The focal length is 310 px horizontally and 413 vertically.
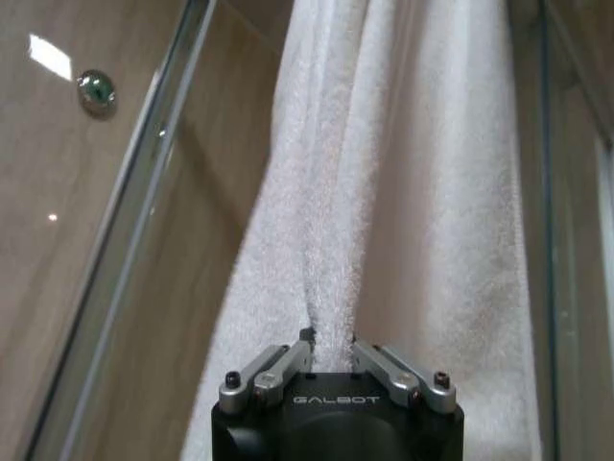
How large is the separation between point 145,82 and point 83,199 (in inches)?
8.64

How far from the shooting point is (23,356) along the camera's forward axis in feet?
1.766

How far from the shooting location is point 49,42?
1.944 feet

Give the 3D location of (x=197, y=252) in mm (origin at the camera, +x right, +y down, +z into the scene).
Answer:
(-256, 31, 709)

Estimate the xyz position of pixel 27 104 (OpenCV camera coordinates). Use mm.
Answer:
(-512, -175, 566)

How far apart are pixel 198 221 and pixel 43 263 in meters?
0.278

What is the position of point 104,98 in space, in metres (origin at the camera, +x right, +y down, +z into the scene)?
(-0.409, -0.201, 0.619)

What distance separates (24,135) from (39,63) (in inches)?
4.20

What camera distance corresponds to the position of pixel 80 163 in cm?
60.0

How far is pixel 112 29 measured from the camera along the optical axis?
643 mm

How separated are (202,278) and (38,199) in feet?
1.028

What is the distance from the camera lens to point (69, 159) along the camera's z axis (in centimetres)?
59.3

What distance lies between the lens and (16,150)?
0.556 meters

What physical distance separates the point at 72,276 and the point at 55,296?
1.42 inches

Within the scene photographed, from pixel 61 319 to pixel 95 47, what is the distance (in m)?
0.401

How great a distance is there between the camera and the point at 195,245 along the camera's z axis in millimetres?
710

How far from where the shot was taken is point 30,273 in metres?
0.555

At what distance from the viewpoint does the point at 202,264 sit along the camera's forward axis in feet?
2.332
